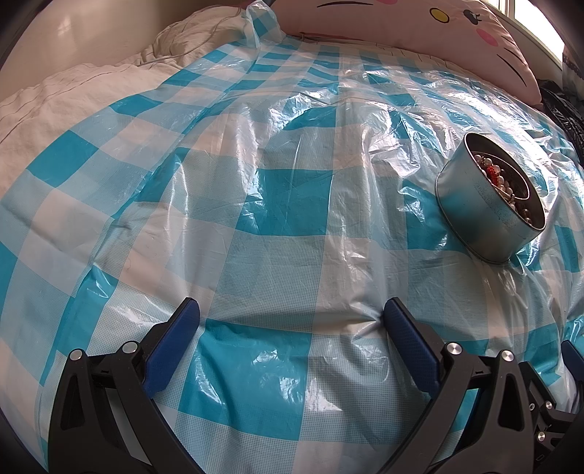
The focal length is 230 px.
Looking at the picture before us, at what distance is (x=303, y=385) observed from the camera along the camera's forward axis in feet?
0.275

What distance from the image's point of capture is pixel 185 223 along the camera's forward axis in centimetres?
12.6

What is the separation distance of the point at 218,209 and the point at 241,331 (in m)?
0.074

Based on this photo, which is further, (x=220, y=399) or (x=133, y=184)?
(x=133, y=184)

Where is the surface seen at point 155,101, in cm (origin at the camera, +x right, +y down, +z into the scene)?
(-15.3, -15.6, 18.9)

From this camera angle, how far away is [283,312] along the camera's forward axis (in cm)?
10.3

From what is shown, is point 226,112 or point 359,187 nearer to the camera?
point 359,187

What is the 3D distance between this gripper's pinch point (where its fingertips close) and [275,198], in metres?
0.062

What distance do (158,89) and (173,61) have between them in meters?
0.202

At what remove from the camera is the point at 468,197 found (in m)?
0.110

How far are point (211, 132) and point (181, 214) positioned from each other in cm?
8.2

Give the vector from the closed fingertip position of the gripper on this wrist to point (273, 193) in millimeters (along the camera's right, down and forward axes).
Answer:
(-11, -64, 15)

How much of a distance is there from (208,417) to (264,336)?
49 mm

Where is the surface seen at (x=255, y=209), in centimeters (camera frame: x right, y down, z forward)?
(-2.1, -1.8, 13.8)

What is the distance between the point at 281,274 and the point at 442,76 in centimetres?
64.4

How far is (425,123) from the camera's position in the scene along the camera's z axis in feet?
0.637

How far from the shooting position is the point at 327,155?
0.158 m

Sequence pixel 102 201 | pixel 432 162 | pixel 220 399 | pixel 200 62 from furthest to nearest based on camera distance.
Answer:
1. pixel 200 62
2. pixel 432 162
3. pixel 102 201
4. pixel 220 399

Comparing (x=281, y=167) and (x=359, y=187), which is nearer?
(x=359, y=187)

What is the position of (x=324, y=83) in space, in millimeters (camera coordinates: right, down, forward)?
(49, -220, 265)

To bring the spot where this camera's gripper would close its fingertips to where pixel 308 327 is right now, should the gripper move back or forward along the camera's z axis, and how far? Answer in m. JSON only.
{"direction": "back", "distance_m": 0.031}

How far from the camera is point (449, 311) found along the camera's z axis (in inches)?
3.77

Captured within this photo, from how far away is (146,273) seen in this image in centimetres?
9.7

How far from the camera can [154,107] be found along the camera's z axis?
0.181m

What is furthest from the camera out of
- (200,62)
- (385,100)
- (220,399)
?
(200,62)

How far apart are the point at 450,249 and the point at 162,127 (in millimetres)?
252

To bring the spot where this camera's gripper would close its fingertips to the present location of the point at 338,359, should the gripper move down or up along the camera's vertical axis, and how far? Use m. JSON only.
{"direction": "down", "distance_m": 0.020}
